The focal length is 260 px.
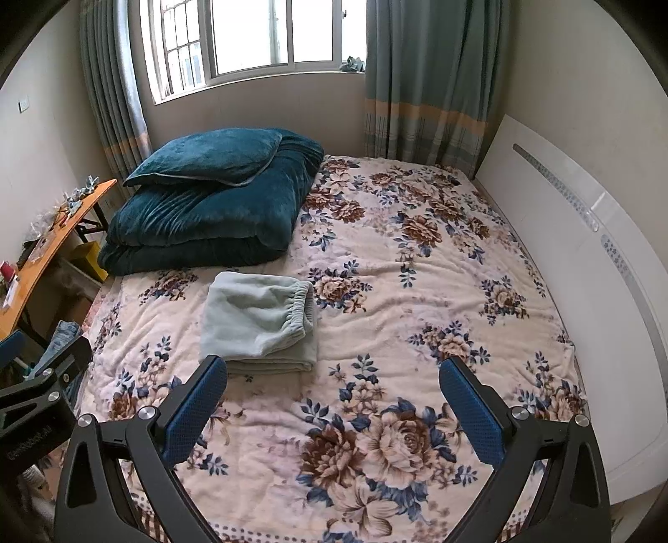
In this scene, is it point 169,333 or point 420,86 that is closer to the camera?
point 169,333

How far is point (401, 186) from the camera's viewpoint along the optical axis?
1121mm

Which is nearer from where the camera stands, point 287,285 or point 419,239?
point 287,285

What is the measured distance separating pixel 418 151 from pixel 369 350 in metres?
1.31

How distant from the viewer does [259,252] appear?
2.638ft

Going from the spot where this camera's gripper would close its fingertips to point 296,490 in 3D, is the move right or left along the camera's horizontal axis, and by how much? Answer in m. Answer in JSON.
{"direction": "left", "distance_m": 0.074}

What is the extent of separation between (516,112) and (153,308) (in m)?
1.94

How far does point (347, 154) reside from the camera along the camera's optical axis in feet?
5.00

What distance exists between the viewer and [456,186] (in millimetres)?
1170

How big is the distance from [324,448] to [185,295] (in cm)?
61.2

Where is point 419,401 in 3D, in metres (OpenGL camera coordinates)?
(0.214, -0.286, -0.553)

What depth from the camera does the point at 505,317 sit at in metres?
0.69

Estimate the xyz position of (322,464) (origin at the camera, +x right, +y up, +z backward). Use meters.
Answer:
(-0.018, -0.394, -0.461)

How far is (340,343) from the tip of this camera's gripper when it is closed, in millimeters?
540

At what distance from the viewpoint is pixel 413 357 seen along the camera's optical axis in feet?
2.08

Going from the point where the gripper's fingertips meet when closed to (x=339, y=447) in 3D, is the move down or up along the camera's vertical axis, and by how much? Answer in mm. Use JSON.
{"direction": "down", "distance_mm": 323}

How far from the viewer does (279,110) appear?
1.30 meters

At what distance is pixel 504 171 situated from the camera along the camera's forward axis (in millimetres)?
1089

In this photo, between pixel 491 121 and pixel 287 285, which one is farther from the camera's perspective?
pixel 491 121

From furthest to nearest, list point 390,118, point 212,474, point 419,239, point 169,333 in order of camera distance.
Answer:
point 390,118, point 419,239, point 169,333, point 212,474

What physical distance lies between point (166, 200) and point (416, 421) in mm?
1046

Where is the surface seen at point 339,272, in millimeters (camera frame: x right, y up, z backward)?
(26, 33, -808)

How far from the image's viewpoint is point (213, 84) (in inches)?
47.11

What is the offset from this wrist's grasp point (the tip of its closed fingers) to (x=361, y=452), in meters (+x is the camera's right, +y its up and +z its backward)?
(0.066, -0.334, -0.346)

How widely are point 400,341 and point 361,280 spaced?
0.23 m

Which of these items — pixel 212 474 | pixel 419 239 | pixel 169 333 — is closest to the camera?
pixel 212 474

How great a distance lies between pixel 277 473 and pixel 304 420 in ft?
0.47
